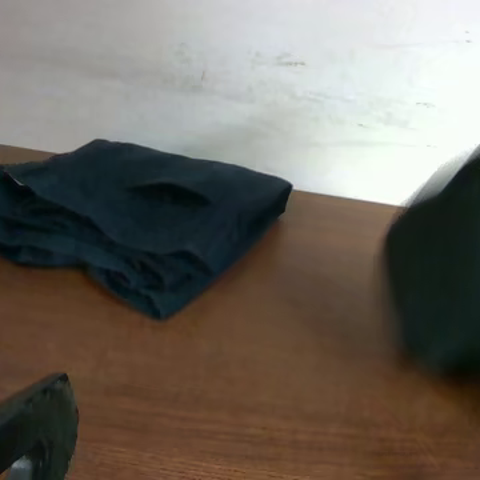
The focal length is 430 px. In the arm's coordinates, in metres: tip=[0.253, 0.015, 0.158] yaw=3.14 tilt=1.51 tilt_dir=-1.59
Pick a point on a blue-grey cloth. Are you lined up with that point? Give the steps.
Blue-grey cloth: at (147, 215)
Going straight down, the gripper lands: below the image
Error right in the image ≈ -0.122 m
Error up in the image ≈ 0.319 m
Image right, in the arm's axes = (cos(yaw), sin(yaw)) = (cos(3.14), sin(3.14)) = (-1.000, 0.002)
Image up, in the arm's axes = (-sin(yaw), cos(yaw)) = (-0.002, -1.000)
Move = error right × image right + error up × image up = -0.122 × (-1.000, 0.002) + 0.319 × (-0.002, -1.000) = (0.121, -0.319) m
Goal = tip + move = (0.253, 0.015) + (0.121, -0.319) = (0.374, -0.304) m
Length of the move = √(0.121² + (-0.319)²) = 0.341 m
Lined up (within 0.02 m)? 0.341 ≥ 0.02, so no
